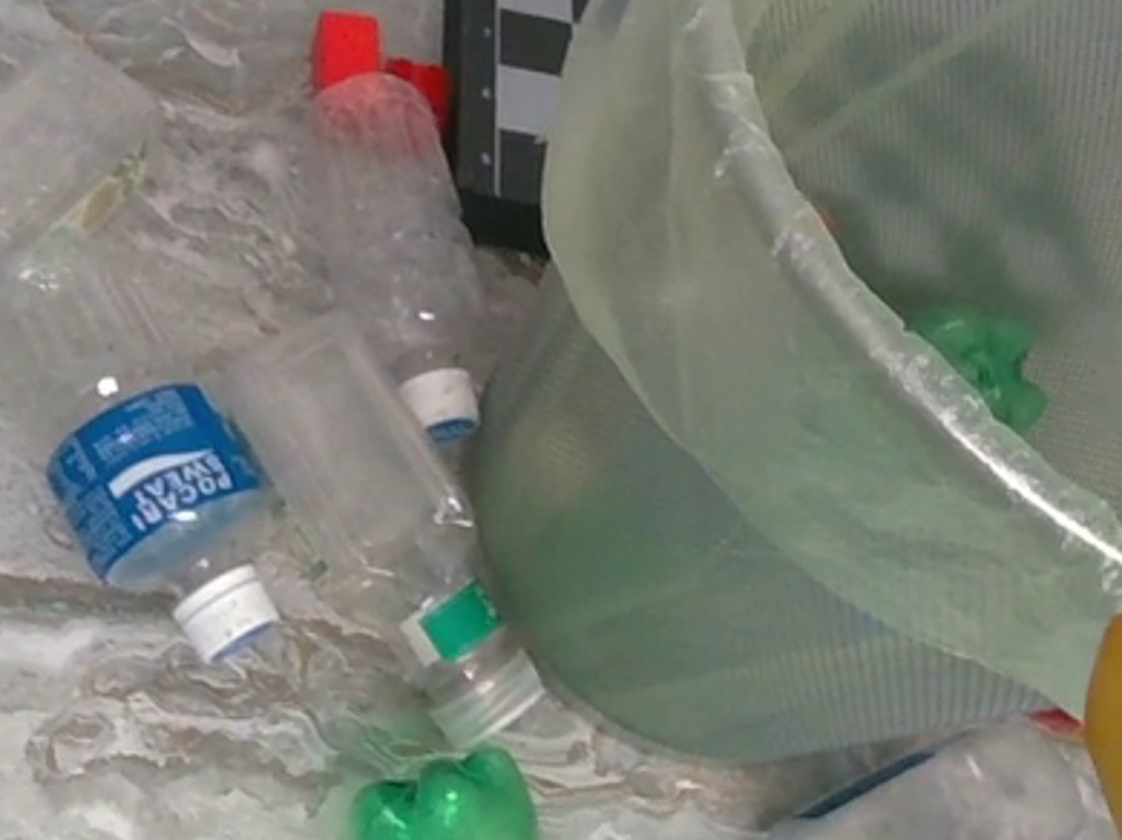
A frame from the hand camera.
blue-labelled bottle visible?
Yes
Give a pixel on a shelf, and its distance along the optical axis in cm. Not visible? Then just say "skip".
skip
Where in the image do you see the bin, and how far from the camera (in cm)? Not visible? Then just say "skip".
(720, 548), 30 centimeters
